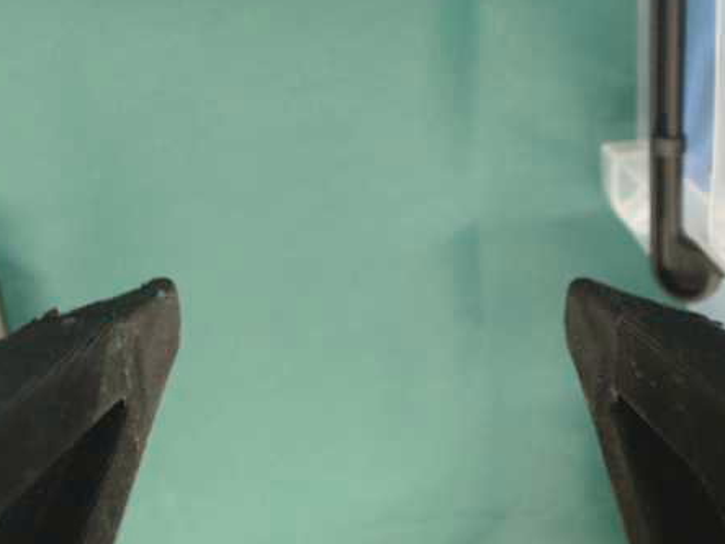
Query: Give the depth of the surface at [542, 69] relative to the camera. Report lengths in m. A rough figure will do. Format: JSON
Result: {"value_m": 0.38}
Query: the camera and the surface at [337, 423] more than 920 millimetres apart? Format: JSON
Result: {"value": false}
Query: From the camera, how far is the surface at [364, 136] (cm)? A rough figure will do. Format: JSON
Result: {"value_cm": 39}
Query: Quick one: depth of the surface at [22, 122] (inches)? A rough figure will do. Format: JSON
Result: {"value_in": 15}
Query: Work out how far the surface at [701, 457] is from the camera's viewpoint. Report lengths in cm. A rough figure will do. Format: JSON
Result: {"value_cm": 11}
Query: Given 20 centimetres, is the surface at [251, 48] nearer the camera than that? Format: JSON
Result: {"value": false}
